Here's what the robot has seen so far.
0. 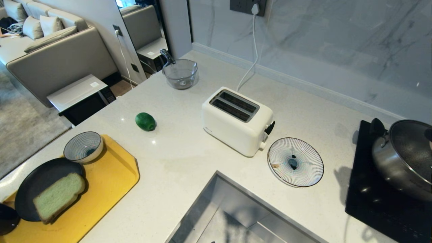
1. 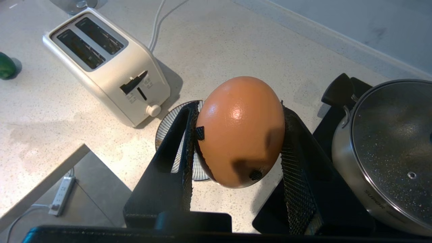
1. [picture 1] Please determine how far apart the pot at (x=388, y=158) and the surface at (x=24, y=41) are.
about 93.7 centimeters
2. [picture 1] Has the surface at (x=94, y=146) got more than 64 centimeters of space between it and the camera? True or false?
false
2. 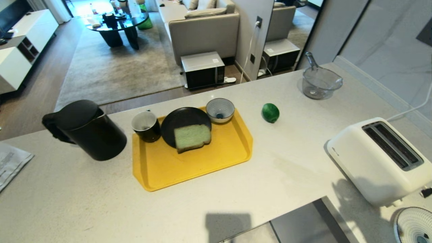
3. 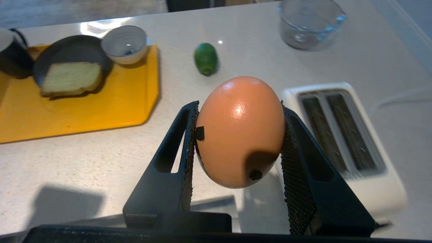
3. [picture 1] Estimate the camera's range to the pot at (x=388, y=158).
about 32.5 centimeters
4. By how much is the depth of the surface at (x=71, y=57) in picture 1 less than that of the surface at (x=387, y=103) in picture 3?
15.1 centimeters
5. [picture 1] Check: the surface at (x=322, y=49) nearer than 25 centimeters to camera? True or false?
false
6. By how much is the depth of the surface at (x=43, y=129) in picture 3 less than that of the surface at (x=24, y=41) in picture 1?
14.2 centimeters
